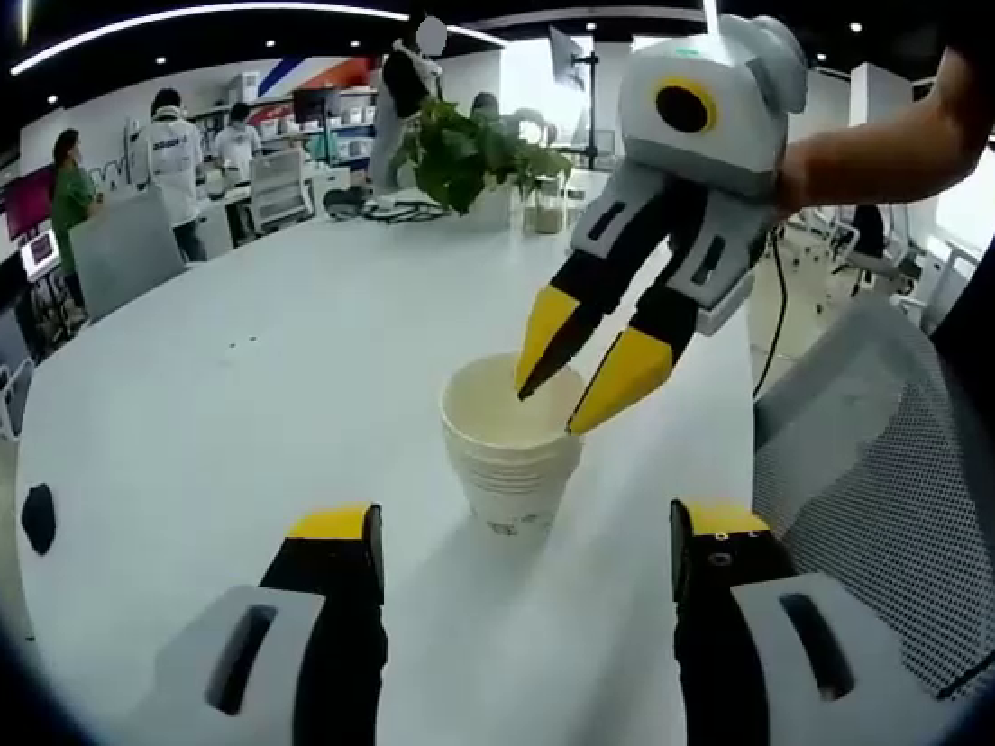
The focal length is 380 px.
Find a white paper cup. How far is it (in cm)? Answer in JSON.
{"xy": [516, 454], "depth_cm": 16.0}
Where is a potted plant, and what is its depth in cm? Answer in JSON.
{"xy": [464, 157], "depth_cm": 69.2}
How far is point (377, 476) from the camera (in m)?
0.27
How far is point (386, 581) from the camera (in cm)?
19.5
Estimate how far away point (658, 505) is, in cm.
25.2
